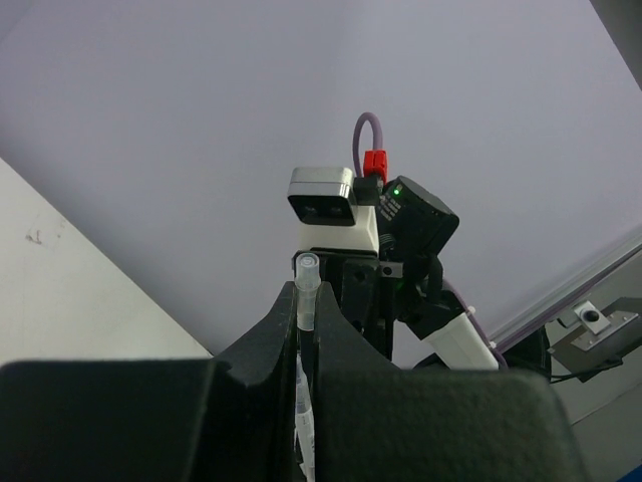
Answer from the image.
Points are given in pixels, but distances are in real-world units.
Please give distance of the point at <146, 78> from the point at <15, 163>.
Roughly 306 millimeters in a straight line.

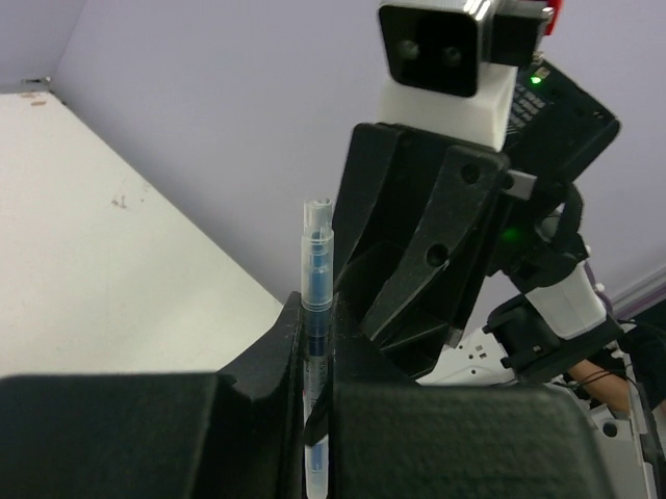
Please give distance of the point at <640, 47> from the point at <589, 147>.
Roughly 485 millimeters in a straight line.

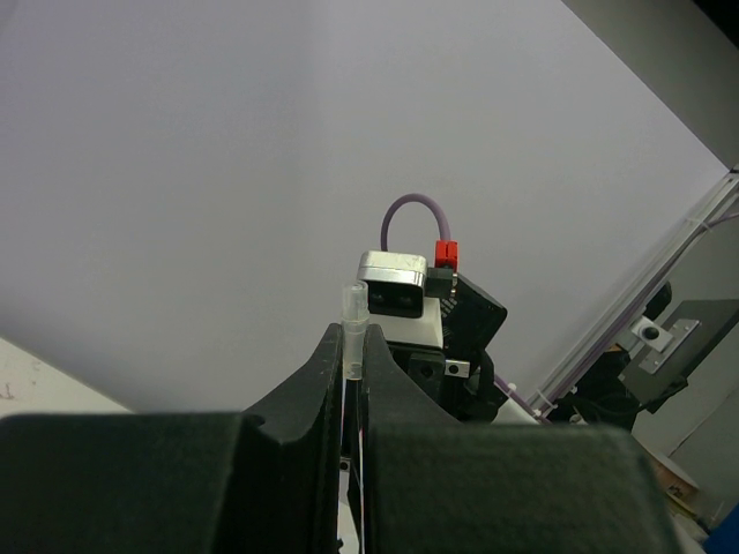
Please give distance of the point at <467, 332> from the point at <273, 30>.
Roughly 551 millimeters in a straight line.

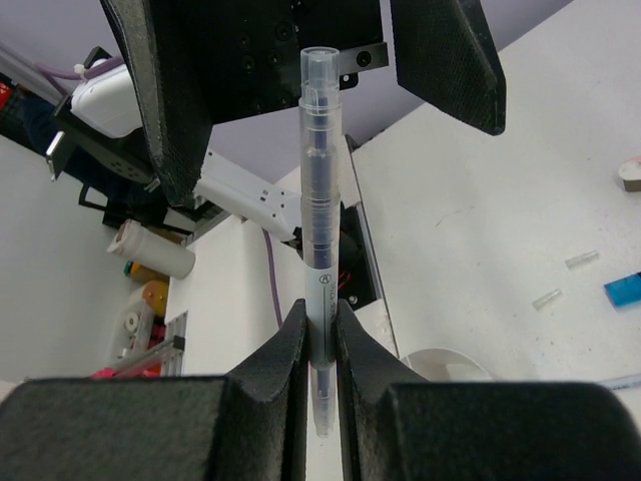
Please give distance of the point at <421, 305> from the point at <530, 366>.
Roughly 162 millimeters in a straight line.

